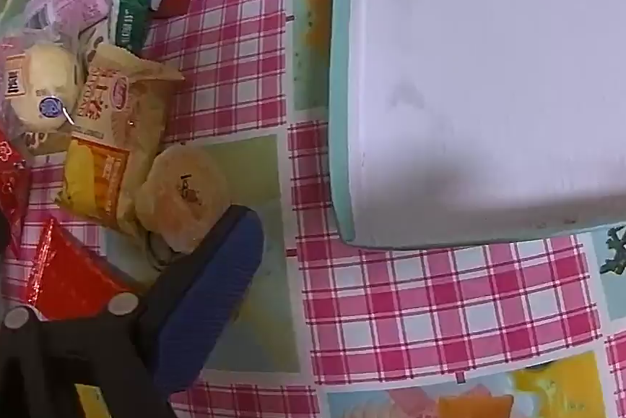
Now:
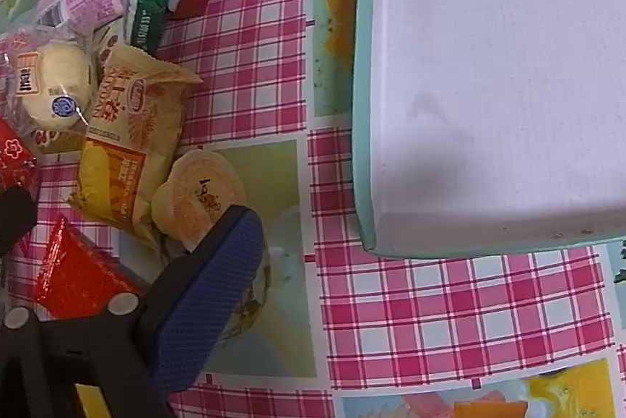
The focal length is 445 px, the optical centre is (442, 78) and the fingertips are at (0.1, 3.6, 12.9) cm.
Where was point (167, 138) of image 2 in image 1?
[150, 135]
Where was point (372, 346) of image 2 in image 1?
[354, 340]
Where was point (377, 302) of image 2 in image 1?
[359, 295]
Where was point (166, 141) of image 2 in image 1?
[149, 138]
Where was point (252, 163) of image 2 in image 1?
[234, 158]
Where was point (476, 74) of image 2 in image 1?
[456, 63]
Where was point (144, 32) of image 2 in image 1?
[127, 32]
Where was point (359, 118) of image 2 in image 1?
[336, 111]
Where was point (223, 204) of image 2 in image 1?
[206, 199]
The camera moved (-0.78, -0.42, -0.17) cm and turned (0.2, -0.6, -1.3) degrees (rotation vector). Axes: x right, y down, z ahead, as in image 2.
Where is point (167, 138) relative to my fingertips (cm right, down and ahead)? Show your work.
Match in image 1: (150, 135)
Lens distortion: too large to triangulate
Depth ≈ 19.2 cm
Right of the camera ≈ -13.9 cm
Down from the camera ≈ 3.0 cm
From the fingertips = (right, down, depth) − fingertips = (-13.9, 3.0, 19.2) − (0.1, 3.6, 12.9) = (-14.0, -0.6, 6.3) cm
Between the fingers? no
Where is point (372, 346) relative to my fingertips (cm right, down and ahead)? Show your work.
Match in image 1: (354, 340)
Lens distortion: too large to triangulate
Depth ≈ 16.5 cm
Right of the camera ≈ -3.0 cm
Down from the camera ≈ 11.5 cm
From the fingertips = (right, down, depth) − fingertips = (-3.0, 11.5, 16.5) − (0.1, 3.6, 12.9) = (-3.1, 7.9, 3.6) cm
Between the fingers? no
